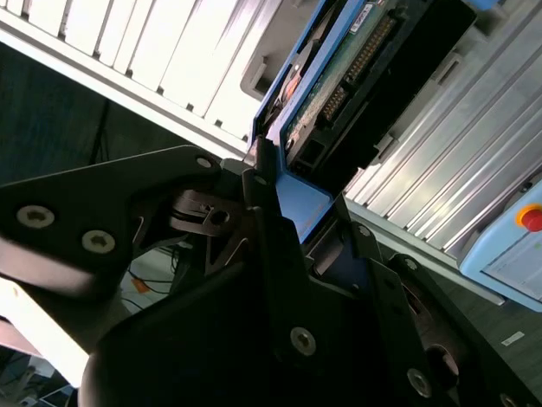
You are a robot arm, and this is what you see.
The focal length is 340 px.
> Does the disk at x=355, y=68 appear deeper in the image than pixel x=103, y=67? (yes/no)
No.
> Does pixel x=165, y=121 appear deeper in the image than pixel x=317, y=348? (yes/no)
Yes.
> Does pixel x=377, y=113 appear deeper in the image than pixel x=147, y=17? (yes/no)
No.
> what's the real distance pixel x=487, y=77 to the disk at x=355, y=68
I need it in cm. No need to be exact. Digits only.
37
> what is distance of pixel x=487, y=77 to the camera
I need it in cm. No need to be exact. Digits only.
40
> From where this photo was taken, how far away is pixel x=420, y=145 in cm? No need to be exact. Digits only.
45
